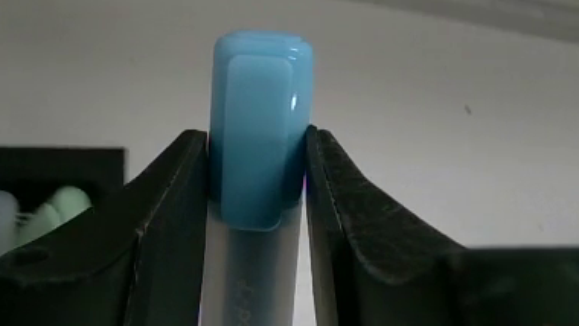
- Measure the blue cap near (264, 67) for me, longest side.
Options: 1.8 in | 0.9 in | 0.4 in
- 1.8 in
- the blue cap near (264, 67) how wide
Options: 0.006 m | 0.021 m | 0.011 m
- 0.021 m
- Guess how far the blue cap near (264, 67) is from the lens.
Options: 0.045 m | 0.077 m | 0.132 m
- 0.132 m
